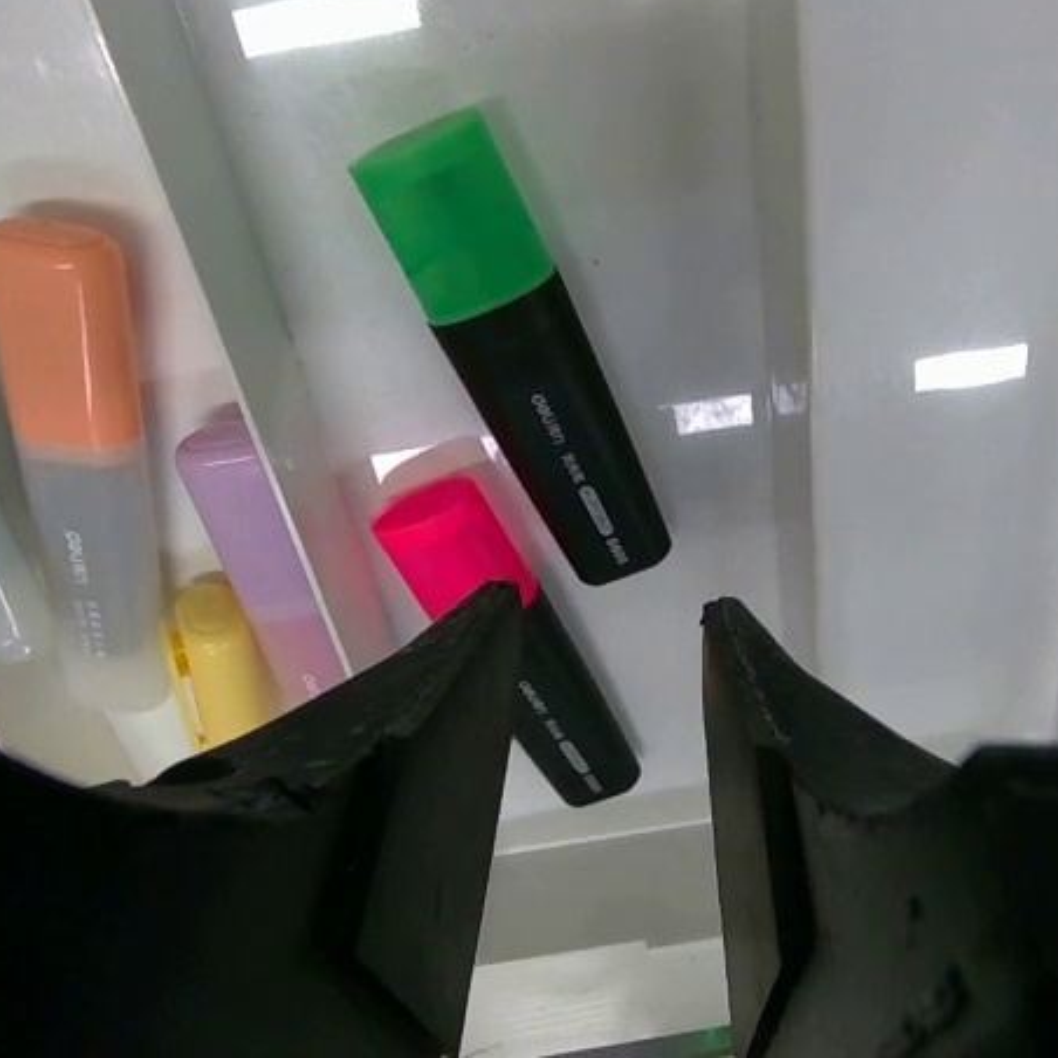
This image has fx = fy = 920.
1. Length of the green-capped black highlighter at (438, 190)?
10.3 centimetres
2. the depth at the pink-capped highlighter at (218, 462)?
18.3 centimetres
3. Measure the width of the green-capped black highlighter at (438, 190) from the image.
2.6 centimetres
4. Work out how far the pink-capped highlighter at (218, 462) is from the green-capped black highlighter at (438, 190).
7.2 centimetres
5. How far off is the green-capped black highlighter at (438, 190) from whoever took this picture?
16.0 centimetres
